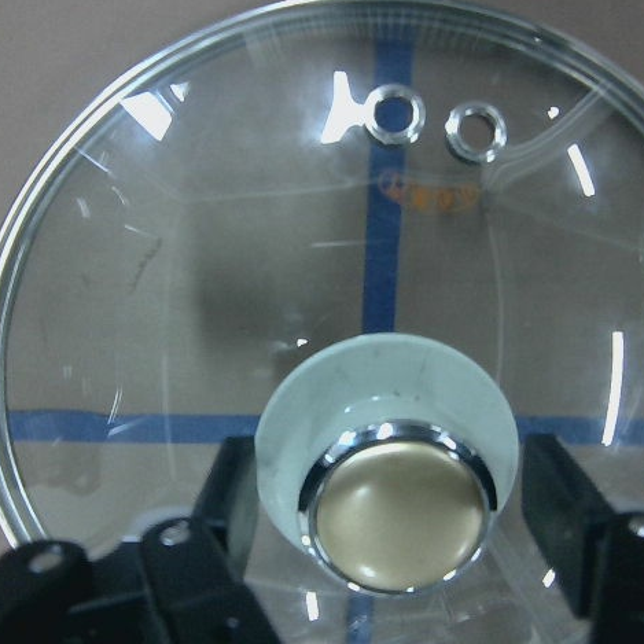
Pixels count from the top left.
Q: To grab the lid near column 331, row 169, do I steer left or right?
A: Left, judging by the image.
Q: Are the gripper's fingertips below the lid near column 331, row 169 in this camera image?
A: Yes.
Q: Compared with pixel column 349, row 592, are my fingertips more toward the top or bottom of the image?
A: The fingertips are nearer the top of the image than pixel column 349, row 592.
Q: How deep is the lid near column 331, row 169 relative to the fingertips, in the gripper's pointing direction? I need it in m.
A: 0.038 m along the approach axis.
